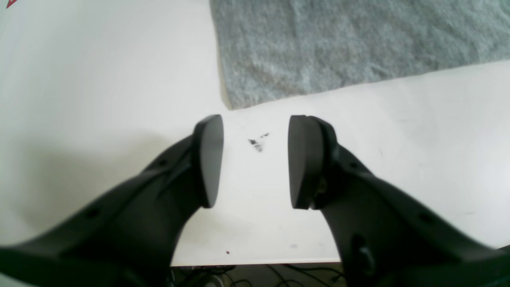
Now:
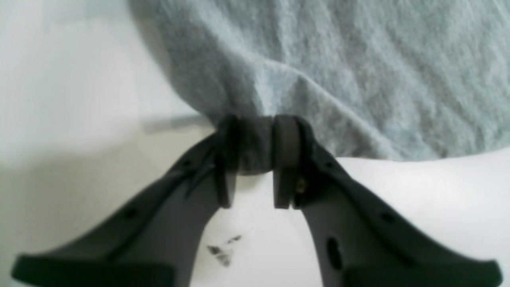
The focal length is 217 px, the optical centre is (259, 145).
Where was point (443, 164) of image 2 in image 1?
[437, 75]
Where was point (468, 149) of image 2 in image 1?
[464, 61]
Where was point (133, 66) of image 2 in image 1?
[207, 39]
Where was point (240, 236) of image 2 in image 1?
[268, 133]
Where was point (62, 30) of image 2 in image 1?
[172, 27]
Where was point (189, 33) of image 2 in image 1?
[235, 13]
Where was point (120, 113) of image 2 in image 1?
[200, 66]
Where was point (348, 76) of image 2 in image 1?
[345, 20]
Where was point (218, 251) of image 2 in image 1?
[254, 142]
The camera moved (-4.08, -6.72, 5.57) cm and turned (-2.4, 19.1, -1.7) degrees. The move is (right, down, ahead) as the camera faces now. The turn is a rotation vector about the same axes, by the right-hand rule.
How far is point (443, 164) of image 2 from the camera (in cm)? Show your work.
In image 1: (437, 75)
Lens distortion: small
Without the rotation = (437, 75) rotated by (2.4, -19.1, 1.7) degrees = (342, 82)
Shift in x = 342 - 443 = -101 px
Pixels from centre = 342 - 259 = 83 px
Depth = (focal length * move right - pixels from centre * move ahead) / shift = (217 * (-4.08) - 83 * 5.57) / (-101) = (-885.36 - 462.31) / (-101) = -1347.67 / (-101) = 13.3 cm
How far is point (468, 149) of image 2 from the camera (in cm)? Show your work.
In image 1: (464, 61)
Lens distortion: small
Without the rotation = (464, 61) rotated by (2.4, -19.1, 1.7) degrees = (360, 73)
Shift in x = 360 - 468 = -108 px
Pixels from centre = 360 - 259 = 101 px
Depth = (focal length * move right - pixels from centre * move ahead) / shift = (217 * (-4.08) - 101 * 5.57) / (-108) = (-885.36 - 562.57) / (-108) = -1447.93 / (-108) = 13.4 cm
